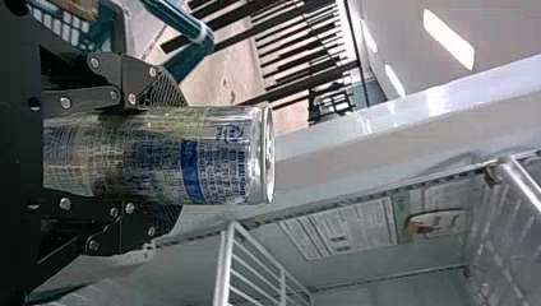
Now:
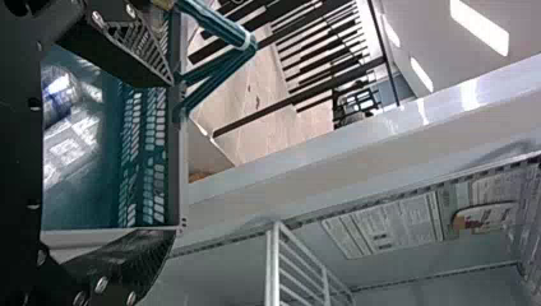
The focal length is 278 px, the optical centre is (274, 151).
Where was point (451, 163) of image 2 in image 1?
[405, 170]
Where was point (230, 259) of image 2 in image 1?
[186, 258]
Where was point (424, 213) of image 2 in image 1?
[380, 217]
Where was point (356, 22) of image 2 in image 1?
[336, 25]
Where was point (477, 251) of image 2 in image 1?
[429, 255]
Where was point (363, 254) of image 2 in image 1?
[321, 256]
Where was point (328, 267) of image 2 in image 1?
[287, 268]
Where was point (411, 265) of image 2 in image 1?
[367, 267]
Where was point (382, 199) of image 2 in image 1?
[339, 202]
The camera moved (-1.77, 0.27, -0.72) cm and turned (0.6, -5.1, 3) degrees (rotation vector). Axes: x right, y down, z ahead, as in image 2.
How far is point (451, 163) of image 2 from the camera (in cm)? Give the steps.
Same point in image 1: (405, 170)
Lens distortion: small
With the camera's turn undone = (405, 170) rotated by (-0.6, 5.1, -3) degrees = (438, 166)
Shift in x = 438 − 451 = -13 px
Pixels from centre = 438 − 274 = 164 px
Depth = (focal length × move right − pixels from centre × move ahead) ÷ shift = (278 × (-1.77) − 164 × (-0.72)) ÷ (-13) = (-492.06 − (-118.08)) ÷ (-13) = -373.98 ÷ (-13) = 28.8 cm
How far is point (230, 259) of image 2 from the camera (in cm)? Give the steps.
Same point in image 1: (186, 258)
Lens distortion: small
With the camera's turn undone = (186, 258) rotated by (-0.6, 5.1, -3) degrees = (218, 263)
Shift in x = 218 − 230 = -12 px
Pixels from centre = 218 − 274 = -56 px
Depth = (focal length × move right − pixels from centre × move ahead) ÷ shift = (278 × (-1.77) − (-56) × (-0.72)) ÷ (-12) = (-492.06 − 40.32) ÷ (-12) = -532.38 ÷ (-12) = 44.4 cm
